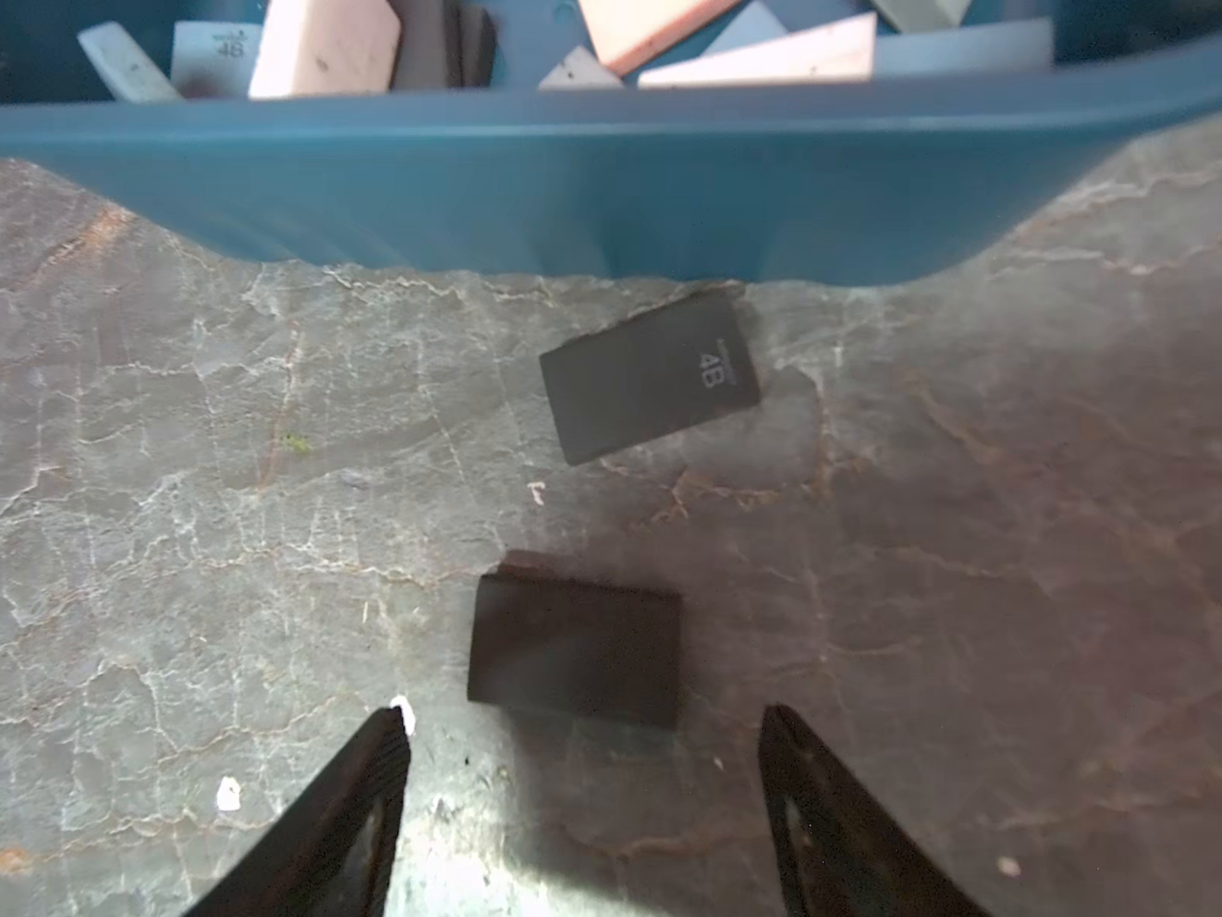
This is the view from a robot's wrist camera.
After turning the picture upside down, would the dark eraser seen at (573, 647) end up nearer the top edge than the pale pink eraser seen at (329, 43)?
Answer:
Yes
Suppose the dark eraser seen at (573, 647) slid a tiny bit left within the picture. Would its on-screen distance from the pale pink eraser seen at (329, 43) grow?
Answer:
No
